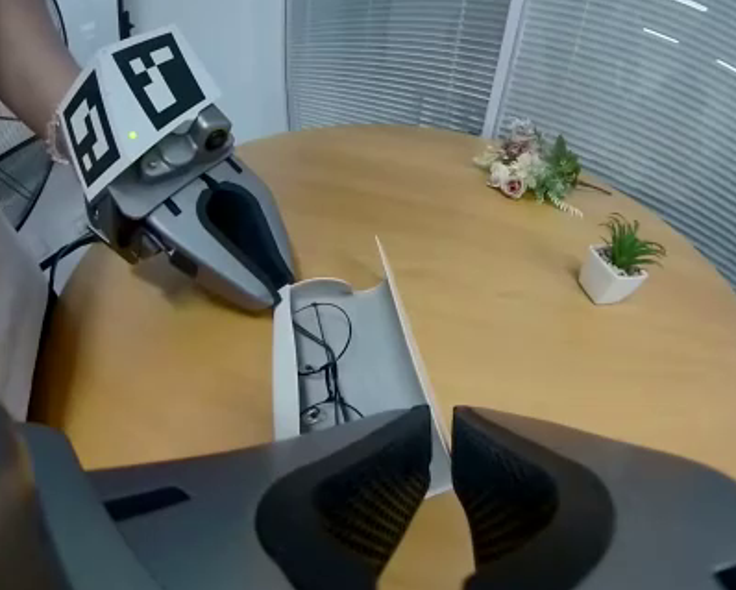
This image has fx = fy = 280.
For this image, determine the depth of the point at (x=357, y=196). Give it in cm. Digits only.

37.0

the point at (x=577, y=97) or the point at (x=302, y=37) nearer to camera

point at (x=577, y=97)

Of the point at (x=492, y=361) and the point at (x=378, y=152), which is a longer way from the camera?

point at (x=378, y=152)

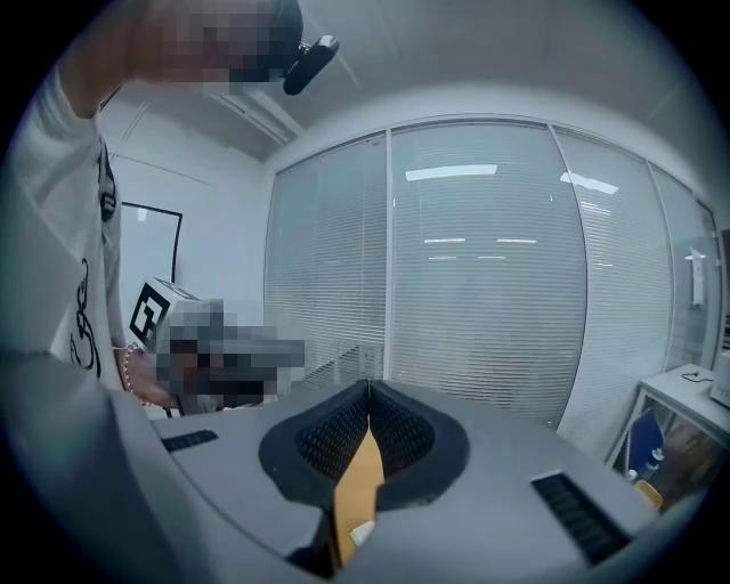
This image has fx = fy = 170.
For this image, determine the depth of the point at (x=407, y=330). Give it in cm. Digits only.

93.1

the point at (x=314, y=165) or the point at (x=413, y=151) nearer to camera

point at (x=413, y=151)

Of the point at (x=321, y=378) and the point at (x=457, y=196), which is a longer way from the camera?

point at (x=321, y=378)

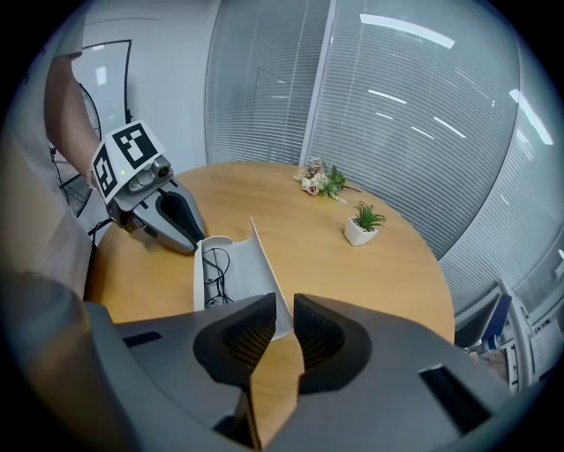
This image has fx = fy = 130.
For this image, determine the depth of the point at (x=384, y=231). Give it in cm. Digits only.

34.2

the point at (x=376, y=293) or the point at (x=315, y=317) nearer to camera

point at (x=315, y=317)

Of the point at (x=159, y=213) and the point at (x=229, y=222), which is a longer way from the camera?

point at (x=229, y=222)

